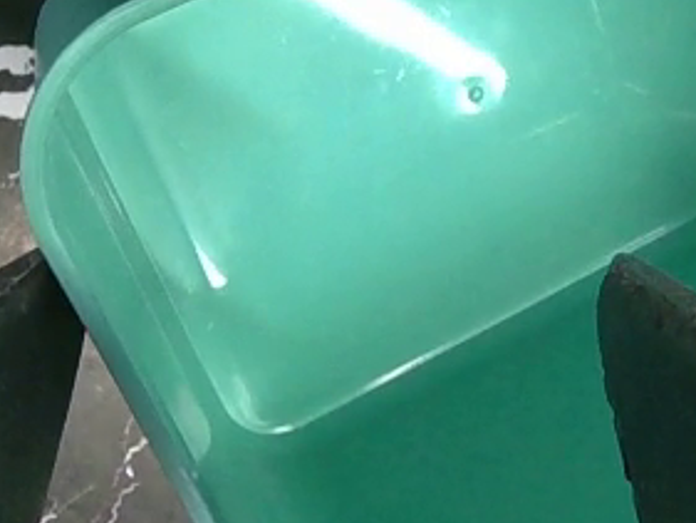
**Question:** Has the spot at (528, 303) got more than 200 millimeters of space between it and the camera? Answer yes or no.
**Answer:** Yes

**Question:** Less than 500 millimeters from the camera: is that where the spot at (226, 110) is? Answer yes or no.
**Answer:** Yes

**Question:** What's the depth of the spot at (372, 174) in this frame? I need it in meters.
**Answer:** 0.269 meters

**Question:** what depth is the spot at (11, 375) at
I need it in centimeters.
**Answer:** 12.1 centimeters

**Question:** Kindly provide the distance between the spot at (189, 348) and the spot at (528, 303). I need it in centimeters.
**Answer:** 10.4 centimeters

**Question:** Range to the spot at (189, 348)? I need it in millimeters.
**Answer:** 264 millimeters

